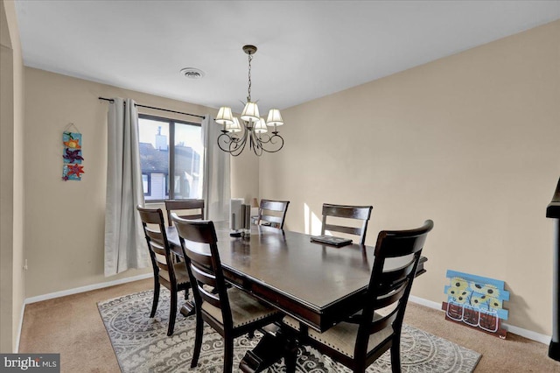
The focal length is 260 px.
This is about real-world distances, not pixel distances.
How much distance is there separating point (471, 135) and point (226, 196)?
3232 millimetres

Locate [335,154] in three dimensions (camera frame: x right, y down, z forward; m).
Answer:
(0.76, -0.44, 3.59)

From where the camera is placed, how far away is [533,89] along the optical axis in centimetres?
212

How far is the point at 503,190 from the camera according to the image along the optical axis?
2.25m

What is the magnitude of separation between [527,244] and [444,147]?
1.04m

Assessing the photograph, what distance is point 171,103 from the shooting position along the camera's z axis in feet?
12.3

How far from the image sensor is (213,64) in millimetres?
2713

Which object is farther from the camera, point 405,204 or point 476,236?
point 405,204

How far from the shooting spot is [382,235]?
3.51 ft

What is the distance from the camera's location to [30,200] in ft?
9.02

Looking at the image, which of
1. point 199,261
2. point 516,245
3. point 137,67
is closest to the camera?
point 199,261

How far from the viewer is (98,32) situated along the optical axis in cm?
215

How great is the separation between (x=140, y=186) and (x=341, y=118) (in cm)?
275

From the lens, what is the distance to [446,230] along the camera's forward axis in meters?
2.57

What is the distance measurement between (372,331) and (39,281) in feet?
11.2

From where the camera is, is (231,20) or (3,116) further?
(231,20)

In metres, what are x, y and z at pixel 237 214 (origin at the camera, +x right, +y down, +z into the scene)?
(-0.35, 0.24, 2.19)

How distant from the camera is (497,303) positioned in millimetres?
2225

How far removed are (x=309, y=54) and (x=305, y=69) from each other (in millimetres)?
340

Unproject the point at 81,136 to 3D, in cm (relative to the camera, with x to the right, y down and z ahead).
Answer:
(-228, -58, 303)

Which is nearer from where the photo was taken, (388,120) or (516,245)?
(516,245)

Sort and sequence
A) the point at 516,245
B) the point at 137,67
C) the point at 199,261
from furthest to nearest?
the point at 137,67 → the point at 516,245 → the point at 199,261

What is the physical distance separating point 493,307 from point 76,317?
12.2ft
